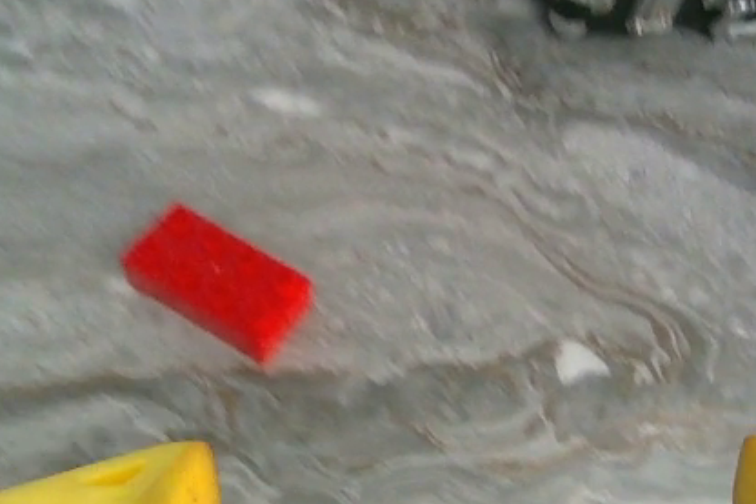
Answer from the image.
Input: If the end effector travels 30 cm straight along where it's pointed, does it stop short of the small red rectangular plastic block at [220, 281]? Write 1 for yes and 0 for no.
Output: 0
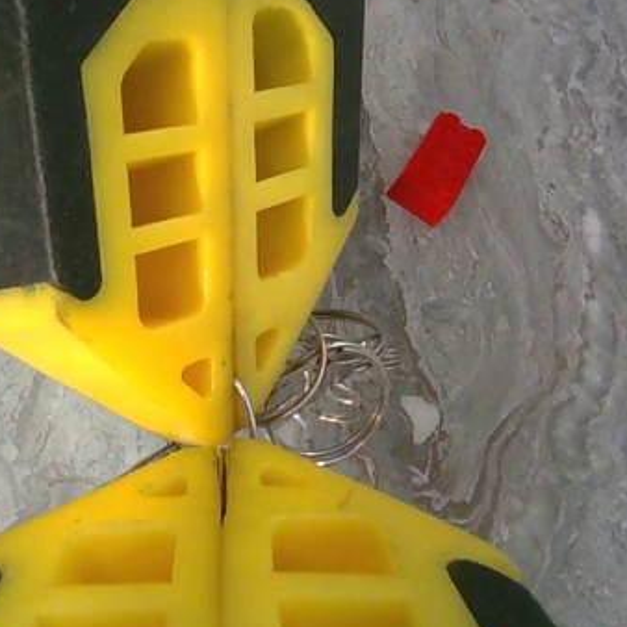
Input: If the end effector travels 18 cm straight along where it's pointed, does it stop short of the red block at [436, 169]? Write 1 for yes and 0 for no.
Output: 1
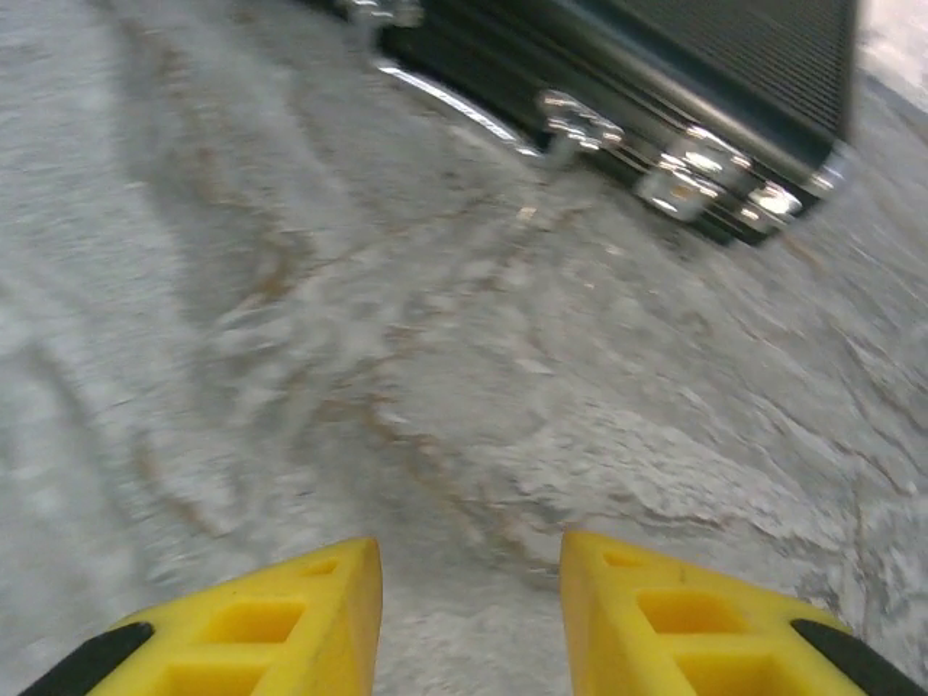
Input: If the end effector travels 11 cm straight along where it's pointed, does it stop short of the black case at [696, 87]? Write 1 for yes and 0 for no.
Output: 1
